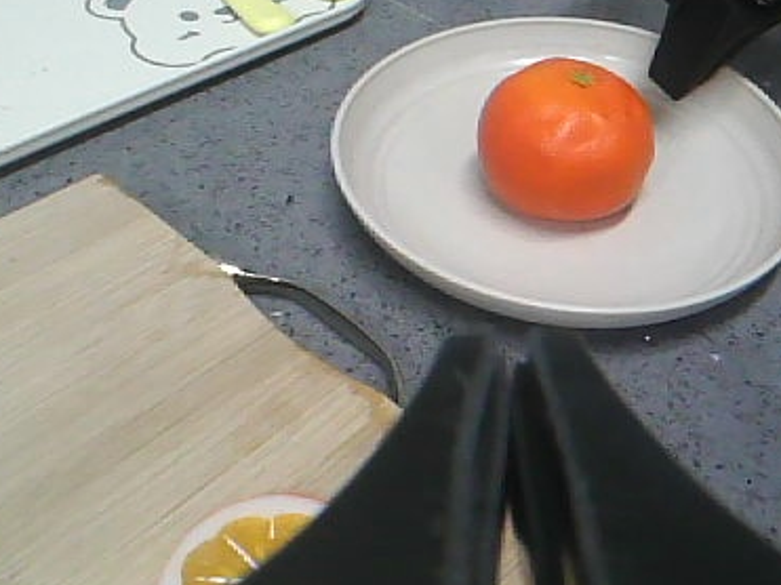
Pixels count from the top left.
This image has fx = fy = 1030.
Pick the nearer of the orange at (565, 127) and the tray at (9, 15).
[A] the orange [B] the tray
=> A
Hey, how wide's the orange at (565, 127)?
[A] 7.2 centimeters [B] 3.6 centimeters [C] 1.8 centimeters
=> A
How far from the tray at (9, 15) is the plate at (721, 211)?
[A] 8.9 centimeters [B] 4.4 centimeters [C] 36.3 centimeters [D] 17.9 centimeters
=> C
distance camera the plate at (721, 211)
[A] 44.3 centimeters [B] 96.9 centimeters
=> A
